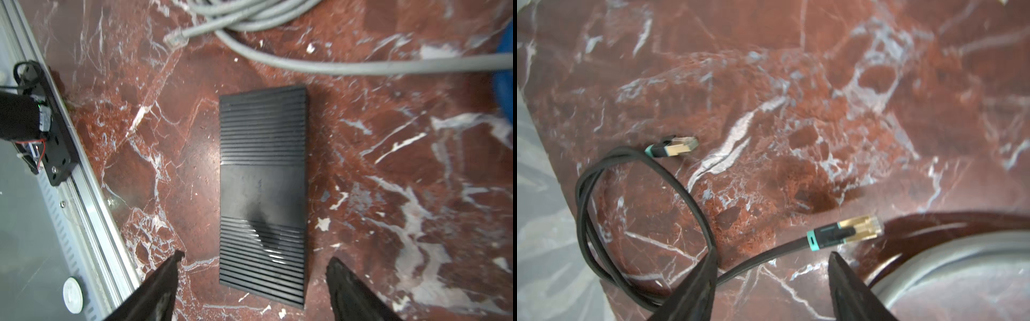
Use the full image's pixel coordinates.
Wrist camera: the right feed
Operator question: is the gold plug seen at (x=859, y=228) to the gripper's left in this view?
no

